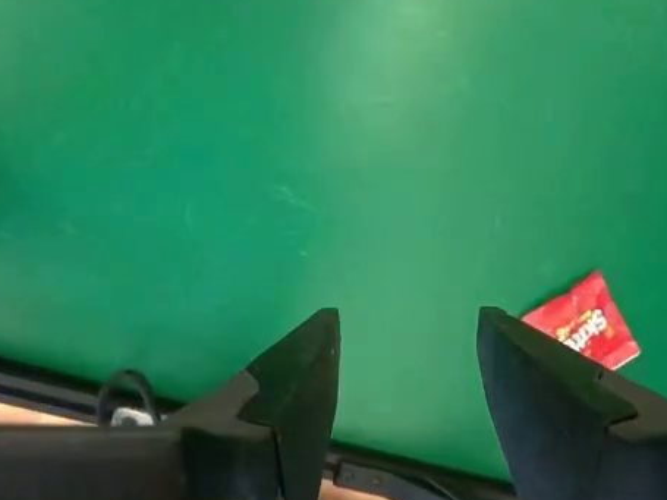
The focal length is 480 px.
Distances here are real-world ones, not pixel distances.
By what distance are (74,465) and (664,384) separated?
42.0 cm

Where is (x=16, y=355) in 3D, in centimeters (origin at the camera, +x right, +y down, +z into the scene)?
(-20.5, 6.9, 32.4)

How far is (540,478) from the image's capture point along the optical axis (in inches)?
2.94

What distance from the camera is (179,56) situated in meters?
0.301

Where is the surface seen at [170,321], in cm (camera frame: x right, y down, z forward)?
(-10.7, 4.8, 32.4)

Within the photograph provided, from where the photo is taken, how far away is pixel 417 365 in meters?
0.335

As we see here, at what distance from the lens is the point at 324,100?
1.007ft

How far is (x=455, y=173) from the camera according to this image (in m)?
0.316

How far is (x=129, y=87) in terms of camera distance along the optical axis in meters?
0.302

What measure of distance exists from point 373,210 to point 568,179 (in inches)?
5.46

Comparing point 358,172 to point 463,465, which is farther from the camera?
point 463,465

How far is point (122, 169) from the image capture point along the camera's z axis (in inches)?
12.17

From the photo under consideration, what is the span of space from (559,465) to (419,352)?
0.270 meters

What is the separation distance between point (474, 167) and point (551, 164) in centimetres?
5.6

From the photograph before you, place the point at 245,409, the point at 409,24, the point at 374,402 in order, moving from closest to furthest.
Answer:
the point at 245,409 < the point at 409,24 < the point at 374,402

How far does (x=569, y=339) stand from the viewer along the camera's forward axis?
323 millimetres

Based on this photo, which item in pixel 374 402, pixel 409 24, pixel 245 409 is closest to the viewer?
pixel 245 409

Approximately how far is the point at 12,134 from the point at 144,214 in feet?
0.295

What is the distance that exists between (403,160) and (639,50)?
0.181m

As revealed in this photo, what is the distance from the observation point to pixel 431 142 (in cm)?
31.3

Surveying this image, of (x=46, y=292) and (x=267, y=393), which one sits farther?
(x=46, y=292)

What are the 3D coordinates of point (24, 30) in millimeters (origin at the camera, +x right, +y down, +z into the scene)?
(-184, -131, 296)
